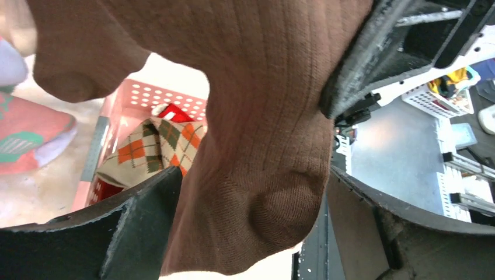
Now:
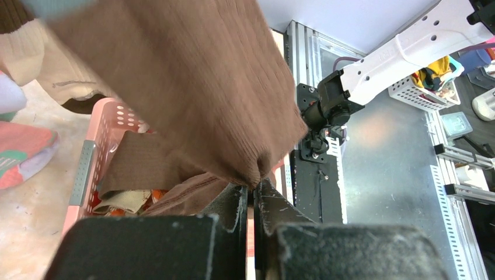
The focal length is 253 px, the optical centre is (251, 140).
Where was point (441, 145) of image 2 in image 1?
[449, 153]
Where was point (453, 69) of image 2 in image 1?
[470, 77]
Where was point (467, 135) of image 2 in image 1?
[471, 147]
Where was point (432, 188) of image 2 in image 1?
[437, 195]
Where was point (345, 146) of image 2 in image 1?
[355, 145]
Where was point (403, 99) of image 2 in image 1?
[416, 104]
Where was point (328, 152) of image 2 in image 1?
[338, 150]
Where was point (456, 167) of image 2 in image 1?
[463, 176]
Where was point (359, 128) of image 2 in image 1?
[370, 129]
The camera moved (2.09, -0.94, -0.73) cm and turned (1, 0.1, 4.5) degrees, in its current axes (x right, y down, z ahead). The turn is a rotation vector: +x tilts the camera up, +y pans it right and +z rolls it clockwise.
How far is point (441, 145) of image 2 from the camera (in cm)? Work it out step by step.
Same point in image 1: (449, 153)
Lens distortion: small
Corrected for the turn = (449, 153) rotated by (-1, -0.1, -4.5) degrees = (449, 142)
Shift in x = 449 - 441 = 8 px, too small to triangulate
Depth by eye: about 75.9 cm
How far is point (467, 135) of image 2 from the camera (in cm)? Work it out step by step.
Same point in image 1: (471, 147)
Lens distortion: small
Corrected for the turn = (471, 147) rotated by (-1, -0.1, -4.5) degrees = (470, 134)
Shift in x = 470 - 467 = 3 px, too small to triangulate
Depth by eye: about 252.6 cm
